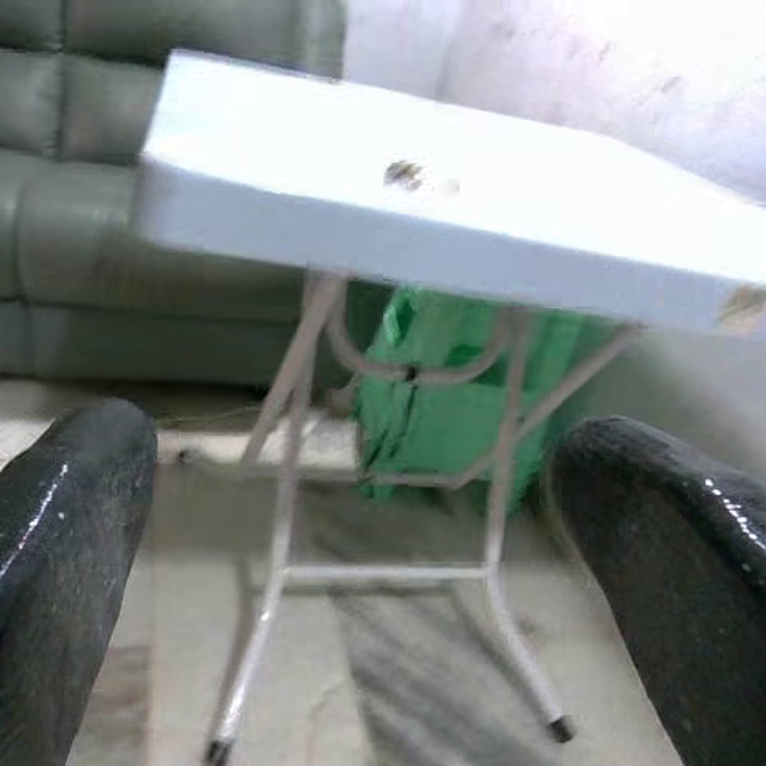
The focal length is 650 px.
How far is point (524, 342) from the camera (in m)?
0.928
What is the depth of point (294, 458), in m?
0.869
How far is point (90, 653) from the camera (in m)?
0.077
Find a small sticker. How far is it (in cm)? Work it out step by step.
Pixel: (744, 310)
Edge pixels: (731, 333), (756, 286)
Span in the image = √((756 − 731)² + (333 − 286)²) = 53 px
Physical span ≈ 3.2 cm
Depth = focal length × physical span / span in the image = 650 × 3.2 / 53 = 39.2 cm
